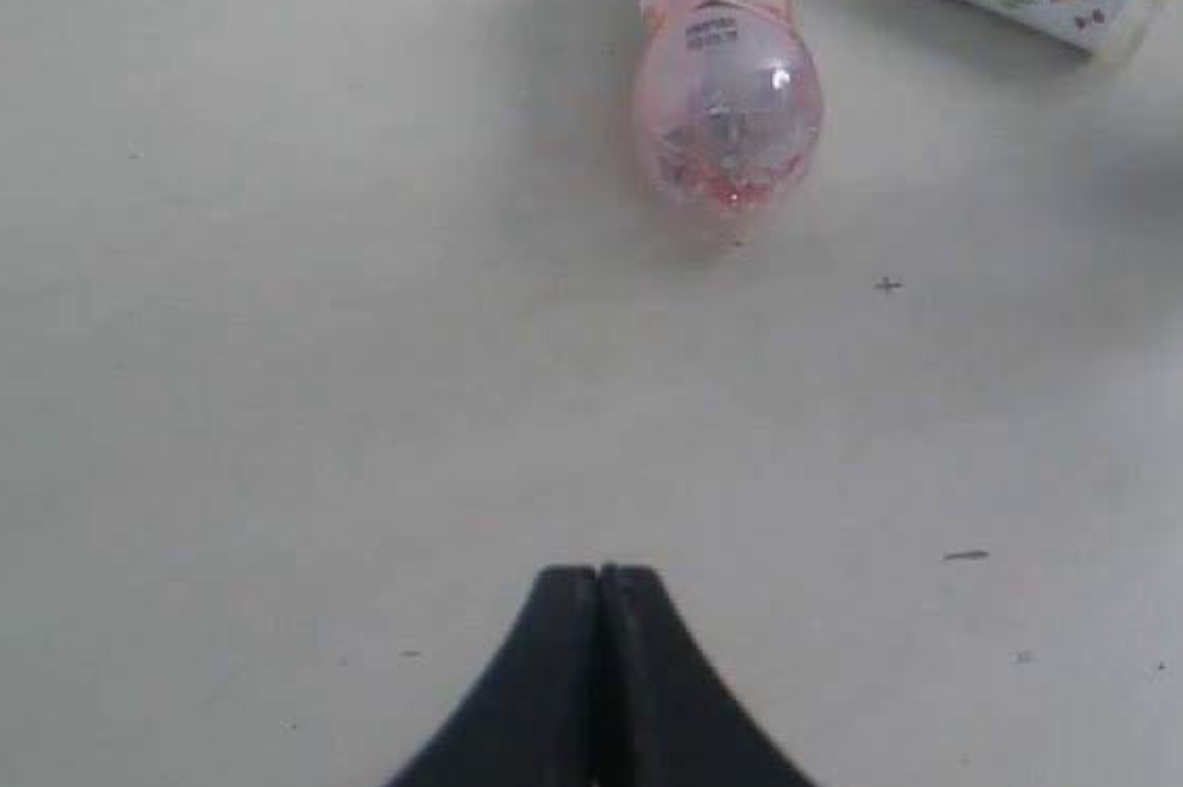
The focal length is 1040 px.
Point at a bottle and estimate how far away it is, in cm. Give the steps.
Location: (724, 89)
Opposite edges: (640, 68), (813, 68)
Size in pixels = 813 - 640 = 173 px
Physical size ≈ 5.9 cm
Depth = focal length · physical size / size in pixels = 1040 · 5.9 / 173 = 35.5 cm
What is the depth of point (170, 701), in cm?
26.8
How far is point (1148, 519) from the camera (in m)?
0.32
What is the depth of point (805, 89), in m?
0.35
